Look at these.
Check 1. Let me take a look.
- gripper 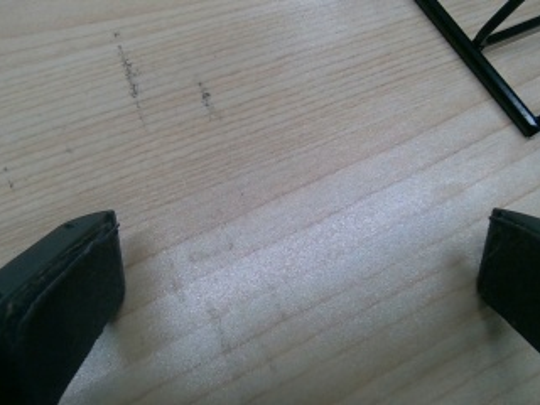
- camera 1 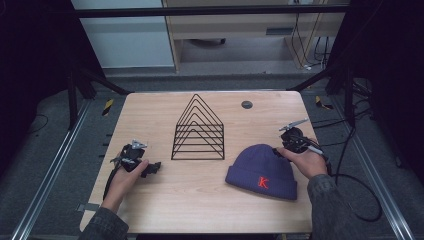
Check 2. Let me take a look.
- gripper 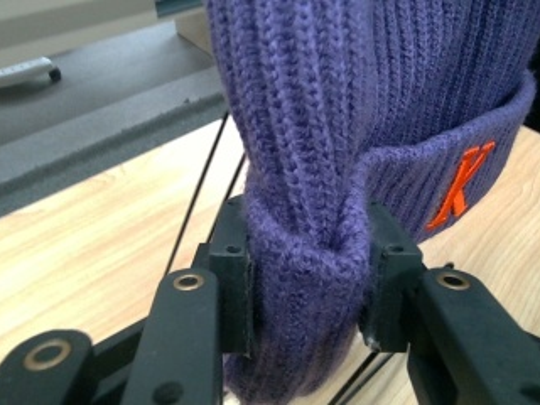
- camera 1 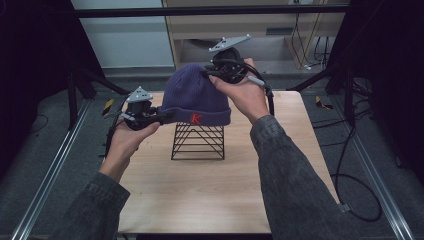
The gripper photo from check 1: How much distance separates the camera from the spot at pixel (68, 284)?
63 mm

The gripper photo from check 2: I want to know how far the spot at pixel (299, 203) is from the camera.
74 mm

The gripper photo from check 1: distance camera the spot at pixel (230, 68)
121 mm

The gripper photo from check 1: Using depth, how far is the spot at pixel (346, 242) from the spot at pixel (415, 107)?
51 mm

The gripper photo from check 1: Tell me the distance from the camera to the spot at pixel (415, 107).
117 mm

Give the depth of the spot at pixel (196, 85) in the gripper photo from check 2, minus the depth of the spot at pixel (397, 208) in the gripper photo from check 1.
1496 mm

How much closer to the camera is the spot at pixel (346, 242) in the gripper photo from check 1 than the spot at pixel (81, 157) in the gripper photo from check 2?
1166 mm

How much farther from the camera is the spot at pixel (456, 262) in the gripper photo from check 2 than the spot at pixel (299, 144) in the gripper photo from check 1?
258 mm

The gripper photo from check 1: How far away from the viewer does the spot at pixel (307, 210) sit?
104 mm

